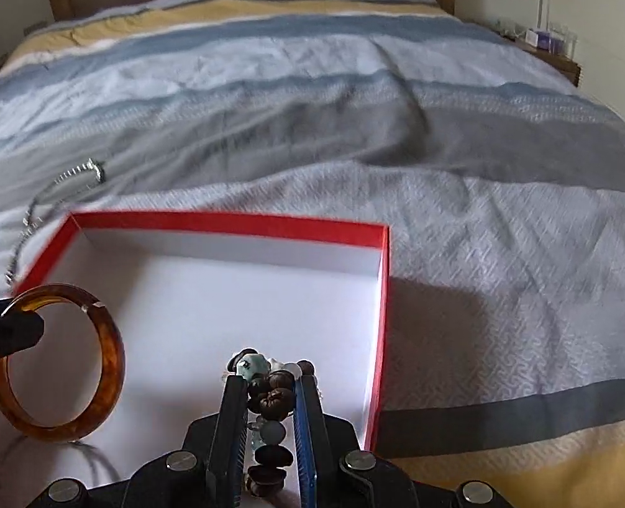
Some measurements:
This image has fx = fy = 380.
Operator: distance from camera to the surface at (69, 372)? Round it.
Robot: 18 cm
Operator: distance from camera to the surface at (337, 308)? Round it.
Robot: 20 cm
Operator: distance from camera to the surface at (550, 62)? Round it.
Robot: 122 cm
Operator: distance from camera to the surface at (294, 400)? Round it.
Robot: 11 cm
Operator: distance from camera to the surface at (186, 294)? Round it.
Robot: 22 cm
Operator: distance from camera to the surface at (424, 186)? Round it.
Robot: 27 cm
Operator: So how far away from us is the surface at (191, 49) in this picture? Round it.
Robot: 71 cm
